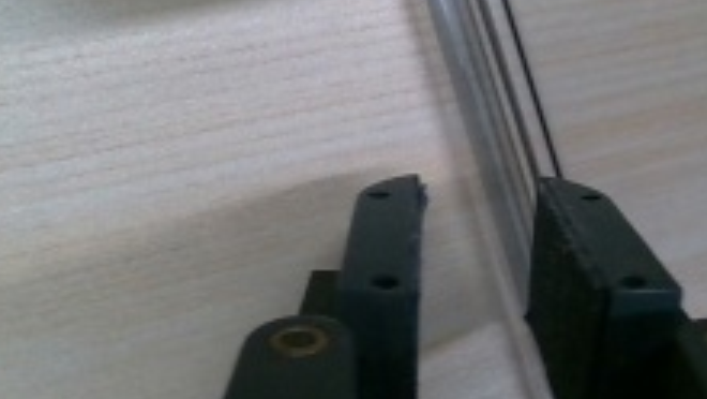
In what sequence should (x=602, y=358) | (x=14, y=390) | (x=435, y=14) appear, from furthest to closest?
(x=435, y=14) → (x=14, y=390) → (x=602, y=358)

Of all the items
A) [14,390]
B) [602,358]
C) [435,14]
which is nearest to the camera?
[602,358]

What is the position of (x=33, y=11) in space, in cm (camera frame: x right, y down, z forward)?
(-4.5, -2.7, 10.7)

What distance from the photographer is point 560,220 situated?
0.087 m

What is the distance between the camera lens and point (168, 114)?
0.108 metres

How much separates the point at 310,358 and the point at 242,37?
2.38 inches

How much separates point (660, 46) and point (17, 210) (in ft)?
0.367

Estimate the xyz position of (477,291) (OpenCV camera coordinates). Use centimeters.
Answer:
(2.1, 1.5, 11.4)

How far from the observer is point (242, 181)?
0.109 m

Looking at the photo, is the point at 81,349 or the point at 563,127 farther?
the point at 563,127

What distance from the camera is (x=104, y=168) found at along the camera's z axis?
0.106 meters

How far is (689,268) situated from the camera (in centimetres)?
12.2

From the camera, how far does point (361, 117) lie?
4.51 inches

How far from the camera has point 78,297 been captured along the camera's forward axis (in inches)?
4.02

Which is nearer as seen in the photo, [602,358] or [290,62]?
[602,358]

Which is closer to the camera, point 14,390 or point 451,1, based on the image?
point 14,390

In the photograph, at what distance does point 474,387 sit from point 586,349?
3.8 cm

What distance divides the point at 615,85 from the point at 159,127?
0.079 meters

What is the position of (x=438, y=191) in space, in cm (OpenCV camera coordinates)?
(1.4, -0.1, 11.5)

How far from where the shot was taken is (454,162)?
11.6cm

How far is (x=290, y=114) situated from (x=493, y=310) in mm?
46

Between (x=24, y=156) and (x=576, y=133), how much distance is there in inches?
3.45

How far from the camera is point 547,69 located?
123mm
